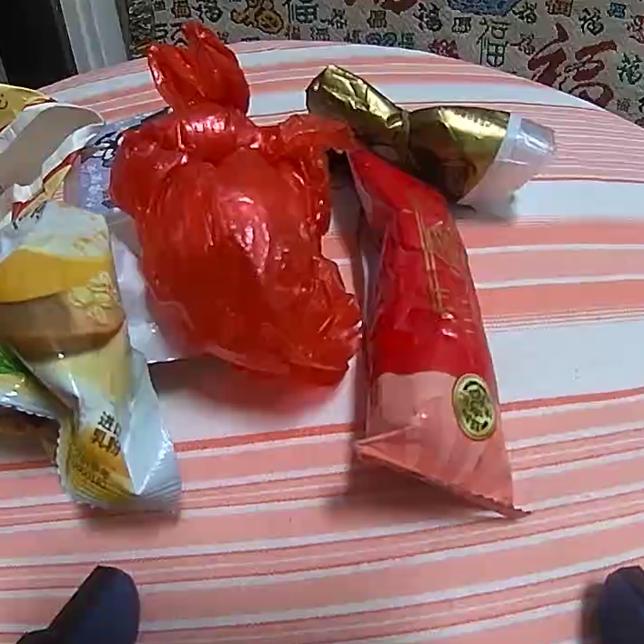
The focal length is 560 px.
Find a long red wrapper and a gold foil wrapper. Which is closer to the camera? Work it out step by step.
Long red wrapper: pixel (434, 423), depth ≈ 11.0 cm
Gold foil wrapper: pixel (445, 144), depth ≈ 16.5 cm
Comparison: 11.0 < 16.5
Answer: long red wrapper
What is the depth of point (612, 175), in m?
0.209
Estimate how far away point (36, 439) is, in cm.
13.6
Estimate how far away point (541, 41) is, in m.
0.541
